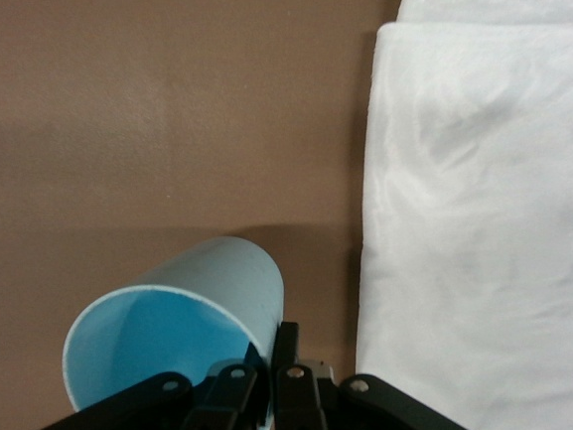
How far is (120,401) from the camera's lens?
0.105 m

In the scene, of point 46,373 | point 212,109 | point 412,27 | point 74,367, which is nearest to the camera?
point 74,367

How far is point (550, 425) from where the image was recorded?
9.17 inches

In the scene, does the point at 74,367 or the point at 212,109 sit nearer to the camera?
the point at 74,367

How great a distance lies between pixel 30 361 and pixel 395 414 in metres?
0.255

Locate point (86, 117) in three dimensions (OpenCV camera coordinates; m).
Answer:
(-0.111, -0.054, 0.218)

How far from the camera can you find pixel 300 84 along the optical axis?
0.679ft

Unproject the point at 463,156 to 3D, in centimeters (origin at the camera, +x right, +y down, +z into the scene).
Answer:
(9.4, -3.1, 20.1)

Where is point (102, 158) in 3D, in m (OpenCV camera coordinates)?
(-0.105, -0.032, 0.222)

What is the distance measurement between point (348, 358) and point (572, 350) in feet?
0.441

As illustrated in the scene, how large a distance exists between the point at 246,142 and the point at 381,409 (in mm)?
155

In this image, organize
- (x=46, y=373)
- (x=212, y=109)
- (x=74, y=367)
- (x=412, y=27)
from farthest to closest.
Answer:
1. (x=46, y=373)
2. (x=212, y=109)
3. (x=412, y=27)
4. (x=74, y=367)

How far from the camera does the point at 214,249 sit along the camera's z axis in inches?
7.00

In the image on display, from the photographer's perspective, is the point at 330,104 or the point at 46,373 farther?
the point at 46,373

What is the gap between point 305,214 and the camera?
22.2cm

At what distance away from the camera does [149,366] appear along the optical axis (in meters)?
0.178

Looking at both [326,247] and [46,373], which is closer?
[326,247]

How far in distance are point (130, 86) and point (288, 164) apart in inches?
3.78

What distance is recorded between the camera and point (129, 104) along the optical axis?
21.5cm

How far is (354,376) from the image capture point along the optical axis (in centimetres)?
11.4

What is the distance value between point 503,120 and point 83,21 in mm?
228

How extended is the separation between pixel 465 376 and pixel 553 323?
61mm

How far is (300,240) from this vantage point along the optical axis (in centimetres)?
22.6
